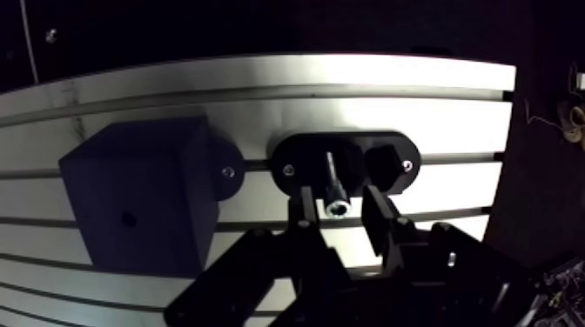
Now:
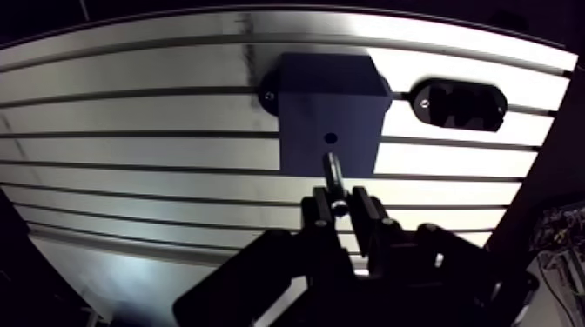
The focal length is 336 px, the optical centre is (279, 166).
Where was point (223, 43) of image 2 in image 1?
[57, 118]
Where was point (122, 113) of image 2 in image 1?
out of view
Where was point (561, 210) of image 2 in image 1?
[552, 273]
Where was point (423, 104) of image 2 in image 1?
[287, 172]
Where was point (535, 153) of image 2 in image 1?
[486, 216]
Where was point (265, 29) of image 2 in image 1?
[91, 97]
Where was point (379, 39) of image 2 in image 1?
[218, 92]
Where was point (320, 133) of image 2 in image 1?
[117, 214]
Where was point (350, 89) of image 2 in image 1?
[141, 151]
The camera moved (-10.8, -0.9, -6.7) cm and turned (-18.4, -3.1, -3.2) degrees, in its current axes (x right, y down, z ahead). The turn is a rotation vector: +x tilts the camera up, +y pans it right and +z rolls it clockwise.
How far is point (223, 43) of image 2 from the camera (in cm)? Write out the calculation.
In image 1: (57, 118)
Lens distortion: too large to triangulate
Depth ≈ 26.6 cm
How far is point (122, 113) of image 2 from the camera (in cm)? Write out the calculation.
In image 1: out of view, so can't triangulate
Depth ≈ 31.9 cm
